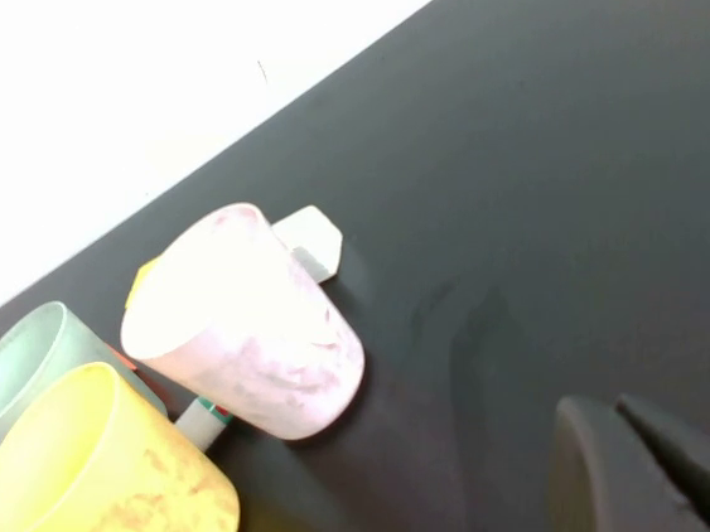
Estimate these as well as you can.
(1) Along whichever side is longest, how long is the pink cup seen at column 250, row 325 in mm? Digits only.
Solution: 90
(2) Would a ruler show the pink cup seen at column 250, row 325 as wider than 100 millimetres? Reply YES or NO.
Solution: NO.
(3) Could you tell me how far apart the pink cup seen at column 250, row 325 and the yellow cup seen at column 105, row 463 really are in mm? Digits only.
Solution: 59
